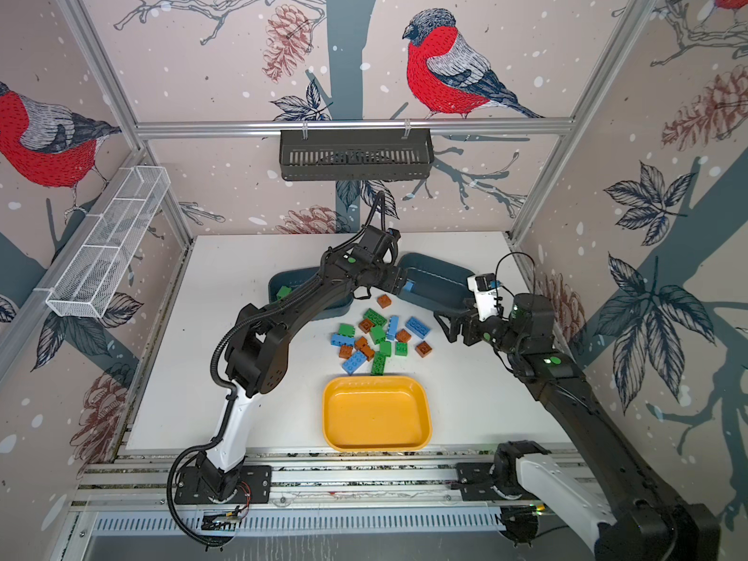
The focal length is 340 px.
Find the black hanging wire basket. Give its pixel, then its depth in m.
(330, 154), 1.102 m
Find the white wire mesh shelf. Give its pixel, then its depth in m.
(90, 278), 0.732 m
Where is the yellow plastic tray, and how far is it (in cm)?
(362, 413), 84.5 cm
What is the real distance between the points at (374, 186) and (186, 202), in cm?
64.3
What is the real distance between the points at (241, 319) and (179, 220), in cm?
80.8
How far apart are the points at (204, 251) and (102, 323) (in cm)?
44.7
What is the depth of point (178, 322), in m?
1.03
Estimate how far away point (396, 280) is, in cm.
83.3
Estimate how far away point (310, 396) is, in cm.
87.6
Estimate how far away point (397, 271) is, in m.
0.81
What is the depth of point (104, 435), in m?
0.84
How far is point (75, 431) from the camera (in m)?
0.76
